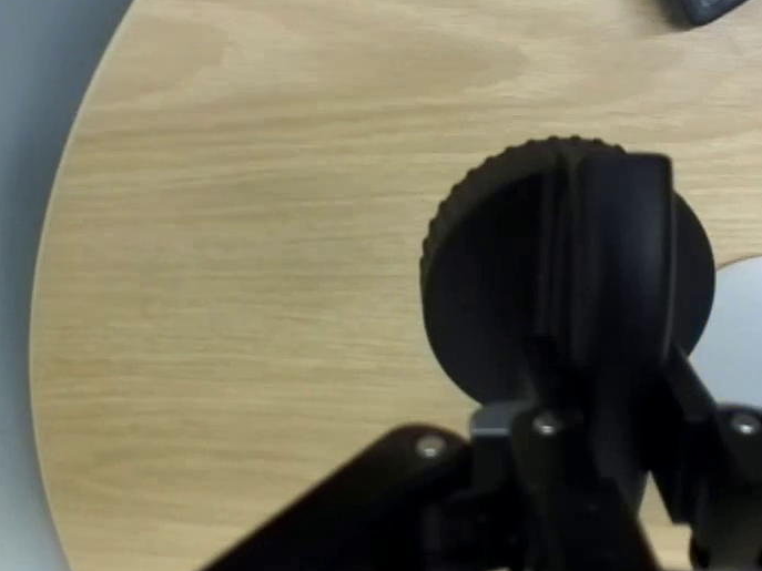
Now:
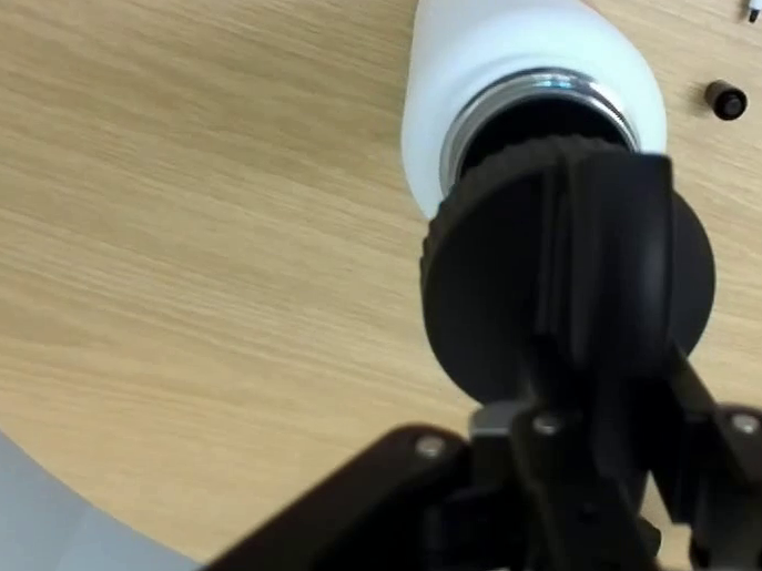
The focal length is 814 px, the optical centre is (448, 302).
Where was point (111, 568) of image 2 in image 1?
out of view
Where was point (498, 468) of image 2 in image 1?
on the gripper
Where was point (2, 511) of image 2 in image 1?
out of view
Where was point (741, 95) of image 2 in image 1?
out of view
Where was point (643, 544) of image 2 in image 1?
on the gripper
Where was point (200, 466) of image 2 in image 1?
out of view
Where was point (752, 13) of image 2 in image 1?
out of view
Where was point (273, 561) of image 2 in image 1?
on the gripper
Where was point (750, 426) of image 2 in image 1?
on the gripper
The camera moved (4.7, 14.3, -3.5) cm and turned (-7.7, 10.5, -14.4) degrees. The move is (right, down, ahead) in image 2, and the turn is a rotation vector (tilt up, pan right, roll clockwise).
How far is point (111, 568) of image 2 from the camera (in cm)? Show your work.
Match in image 1: out of view, so can't triangulate
Depth ≈ 100.0 cm
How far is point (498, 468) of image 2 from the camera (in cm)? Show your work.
Match in image 1: it moves with the camera, so can't triangulate
Depth ≈ 12.4 cm
